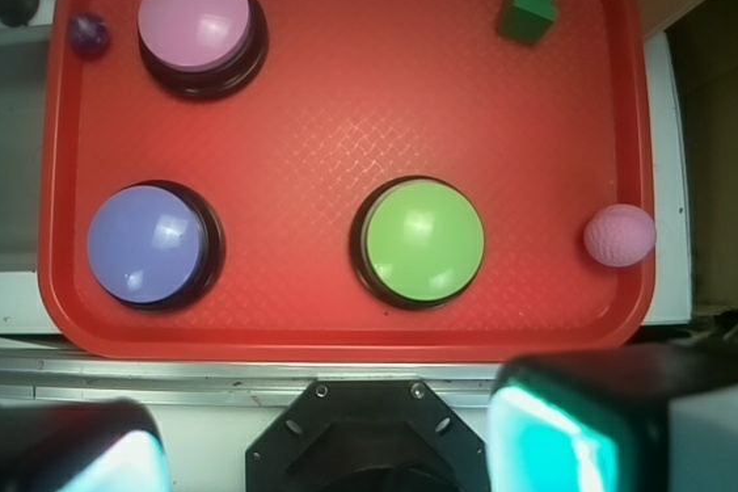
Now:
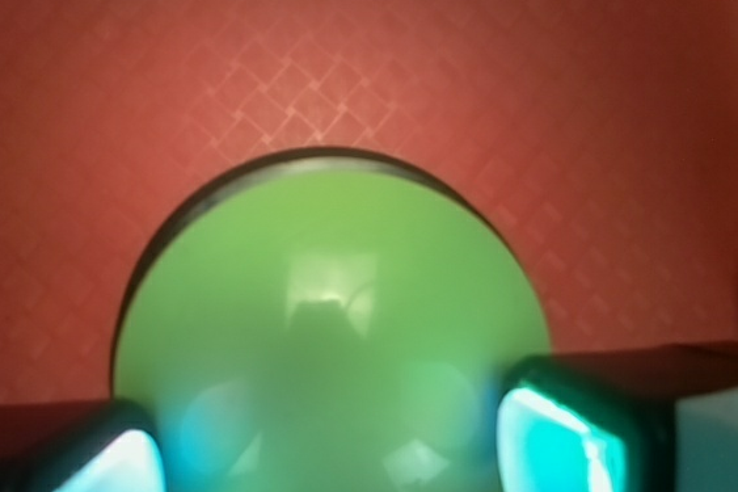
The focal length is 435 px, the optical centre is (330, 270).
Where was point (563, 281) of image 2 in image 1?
[498, 229]
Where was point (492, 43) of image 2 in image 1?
[477, 143]
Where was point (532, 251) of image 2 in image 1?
[487, 217]
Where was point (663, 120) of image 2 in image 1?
[544, 172]
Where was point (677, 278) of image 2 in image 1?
[545, 232]
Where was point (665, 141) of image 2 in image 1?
[544, 180]
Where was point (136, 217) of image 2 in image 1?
[351, 196]
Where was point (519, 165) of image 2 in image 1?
[484, 187]
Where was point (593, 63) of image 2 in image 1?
[516, 150]
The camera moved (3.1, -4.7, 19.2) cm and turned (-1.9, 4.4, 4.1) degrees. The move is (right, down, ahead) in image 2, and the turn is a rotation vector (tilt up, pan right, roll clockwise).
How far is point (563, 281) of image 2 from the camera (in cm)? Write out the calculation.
Match in image 1: (498, 229)
Lens distortion: small
Corrected for the turn = (498, 229) rotated by (1.9, -4.4, -4.1) degrees = (458, 205)
Shift in x = 458 - 563 = -105 px
Pixels from centre = 458 - 330 = 128 px
Depth = (focal length * move right - pixels from centre * move ahead) / shift = (435 * 3.1 - 128 * 19.2) / (-105) = (1348.5 - 2457.6) / (-105) = -1109.1 / (-105) = 10.6 cm
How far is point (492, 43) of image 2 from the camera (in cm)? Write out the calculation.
Match in image 1: (477, 143)
Lens distortion: small
Corrected for the turn = (477, 143) rotated by (1.9, -4.4, -4.1) degrees = (432, 121)
Shift in y = 121 - 43 = 78 px
Pixels from centre = 121 - 270 = -149 px
Depth = (focal length * move down - pixels from centre * move ahead) / shift = (435 * (-4.7) - (-149) * 19.2) / 78 = (-2044.5 - (-2860.8)) / 78 = 816.3 / 78 = 10.5 cm
